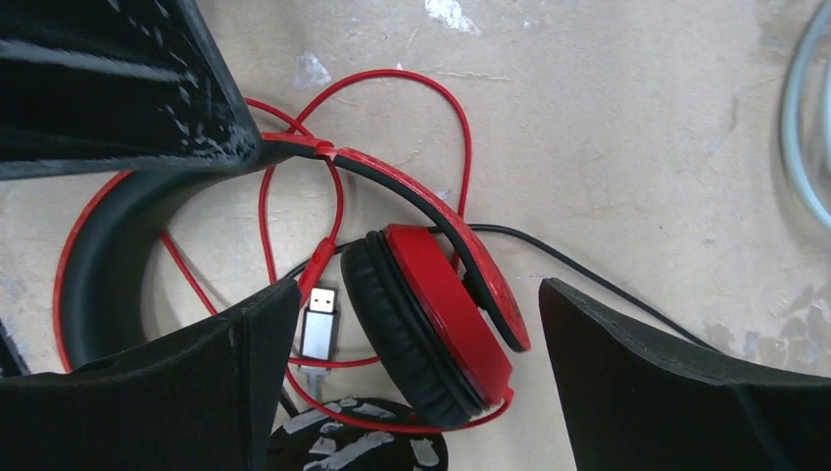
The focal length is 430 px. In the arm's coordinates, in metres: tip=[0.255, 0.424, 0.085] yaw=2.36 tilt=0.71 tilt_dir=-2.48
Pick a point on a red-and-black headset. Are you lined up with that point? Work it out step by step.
Red-and-black headset: at (431, 338)
Where the gripper would land if lowered vertically: (418, 285)
Error right in the picture ≈ 0.004 m
Error up in the picture ≈ -0.017 m
Picture right, in the arm's axes = (cos(yaw), sin(yaw)) = (cos(2.36), sin(2.36)) = (-0.710, 0.704)
Picture up, in the arm's axes = (-sin(yaw), cos(yaw)) = (-0.704, -0.710)
Move = error right × picture right + error up × picture up = 0.004 × (-0.710, 0.704) + (-0.017) × (-0.704, -0.710) = (0.009, 0.015) m
Target = tip + move = (0.255, 0.424) + (0.009, 0.015) = (0.264, 0.439) m
Distance to move = √(0.009² + 0.015²) = 0.017 m
Lined up (within 0.02 m)? 0.017 < 0.02, so yes
